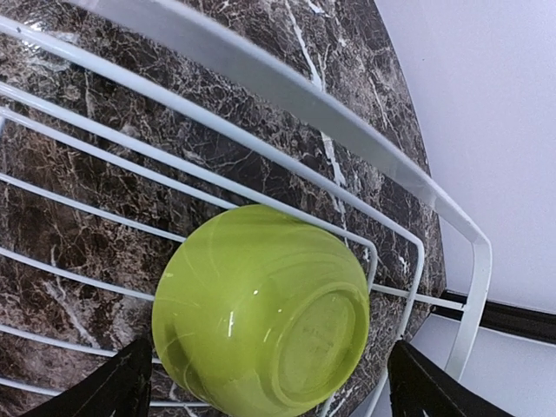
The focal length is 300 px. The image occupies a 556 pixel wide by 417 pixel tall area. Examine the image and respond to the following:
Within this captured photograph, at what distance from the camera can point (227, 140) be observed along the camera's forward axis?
164mm

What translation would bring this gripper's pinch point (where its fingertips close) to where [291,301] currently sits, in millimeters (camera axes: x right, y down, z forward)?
(7, -19, 8)

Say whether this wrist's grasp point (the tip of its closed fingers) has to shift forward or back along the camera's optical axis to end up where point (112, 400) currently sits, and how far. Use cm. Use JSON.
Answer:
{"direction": "back", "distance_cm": 3.0}

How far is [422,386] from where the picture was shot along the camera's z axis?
0.225ft

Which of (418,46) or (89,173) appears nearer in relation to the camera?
(89,173)

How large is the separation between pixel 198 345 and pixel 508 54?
1.110 feet

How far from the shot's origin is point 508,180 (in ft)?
0.849

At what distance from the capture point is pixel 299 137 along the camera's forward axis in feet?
0.632

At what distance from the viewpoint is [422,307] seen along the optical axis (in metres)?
0.318

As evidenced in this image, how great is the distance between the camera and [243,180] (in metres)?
0.172

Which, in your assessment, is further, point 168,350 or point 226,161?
point 226,161

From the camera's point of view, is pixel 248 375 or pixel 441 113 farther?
pixel 441 113

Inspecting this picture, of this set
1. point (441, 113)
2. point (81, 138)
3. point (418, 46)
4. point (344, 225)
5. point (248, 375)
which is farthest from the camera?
point (441, 113)

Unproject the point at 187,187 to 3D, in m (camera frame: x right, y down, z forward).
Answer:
(-0.043, -0.012, 0.151)

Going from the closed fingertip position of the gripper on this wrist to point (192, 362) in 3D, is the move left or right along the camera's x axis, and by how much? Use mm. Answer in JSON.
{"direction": "left", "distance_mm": 30}

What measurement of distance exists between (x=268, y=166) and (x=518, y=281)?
1.223 feet

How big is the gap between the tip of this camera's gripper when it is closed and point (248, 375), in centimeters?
1.2

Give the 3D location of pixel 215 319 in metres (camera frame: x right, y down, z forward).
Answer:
(-0.019, 0.039, 0.100)

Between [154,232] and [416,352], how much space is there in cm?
12.8

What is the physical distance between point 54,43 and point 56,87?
0.91 inches

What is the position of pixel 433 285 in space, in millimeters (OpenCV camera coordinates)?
(208, 96, 331)

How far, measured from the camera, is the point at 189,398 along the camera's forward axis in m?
0.157

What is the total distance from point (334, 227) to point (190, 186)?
111 mm

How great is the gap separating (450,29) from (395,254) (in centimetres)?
23.9

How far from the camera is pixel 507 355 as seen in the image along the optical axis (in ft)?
0.917

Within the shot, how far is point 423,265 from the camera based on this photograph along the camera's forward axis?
307 mm

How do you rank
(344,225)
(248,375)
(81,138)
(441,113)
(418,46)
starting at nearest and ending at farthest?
(248,375) → (81,138) → (344,225) → (418,46) → (441,113)
